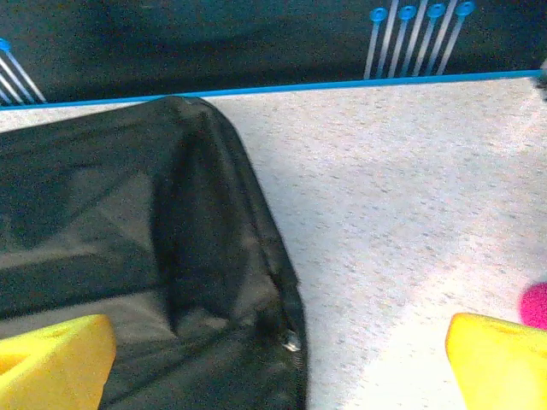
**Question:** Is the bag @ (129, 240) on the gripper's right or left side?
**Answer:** left

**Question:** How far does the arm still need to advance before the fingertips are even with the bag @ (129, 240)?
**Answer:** 15.0 cm

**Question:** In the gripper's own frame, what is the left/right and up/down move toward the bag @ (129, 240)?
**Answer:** 11.4 cm left, 6.3 cm down

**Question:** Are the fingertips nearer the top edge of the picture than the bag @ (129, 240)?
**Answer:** no

